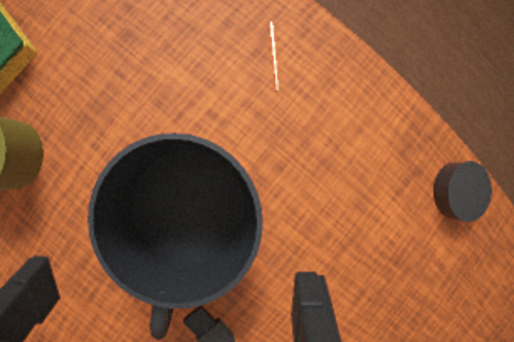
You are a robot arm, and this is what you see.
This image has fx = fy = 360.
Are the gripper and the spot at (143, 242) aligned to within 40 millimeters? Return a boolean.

False

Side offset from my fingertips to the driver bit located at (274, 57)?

4.4 centimeters right

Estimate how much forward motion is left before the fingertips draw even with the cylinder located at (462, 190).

14.6 centimeters

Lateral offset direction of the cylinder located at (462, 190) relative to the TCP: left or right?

Right

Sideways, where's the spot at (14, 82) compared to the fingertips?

17.2 centimeters left

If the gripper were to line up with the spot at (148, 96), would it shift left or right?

Left

